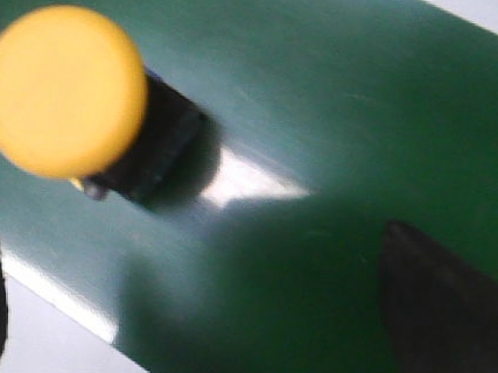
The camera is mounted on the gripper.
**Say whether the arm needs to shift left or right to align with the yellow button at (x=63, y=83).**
Left for the yellow button at (x=63, y=83).

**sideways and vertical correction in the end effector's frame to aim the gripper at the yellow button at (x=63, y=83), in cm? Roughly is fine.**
Move 3 centimeters left and 3 centimeters up.

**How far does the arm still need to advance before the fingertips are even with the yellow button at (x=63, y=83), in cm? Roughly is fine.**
It's 2 centimeters.

